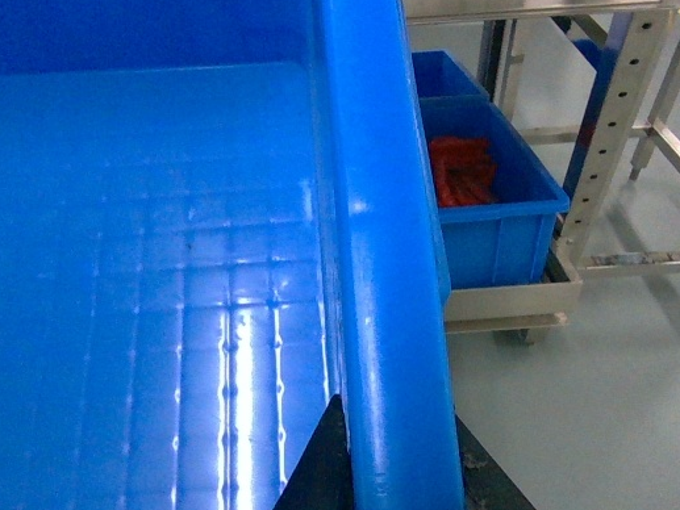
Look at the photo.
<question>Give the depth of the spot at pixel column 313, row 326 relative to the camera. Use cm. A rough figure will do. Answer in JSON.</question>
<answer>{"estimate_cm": 24}</answer>
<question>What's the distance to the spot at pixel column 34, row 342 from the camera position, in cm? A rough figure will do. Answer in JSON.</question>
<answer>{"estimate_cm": 24}</answer>
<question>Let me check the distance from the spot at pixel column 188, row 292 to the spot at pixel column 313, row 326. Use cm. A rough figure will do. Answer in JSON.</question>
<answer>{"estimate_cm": 6}</answer>
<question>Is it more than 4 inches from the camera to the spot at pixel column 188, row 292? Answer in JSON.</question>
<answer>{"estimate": true}</answer>
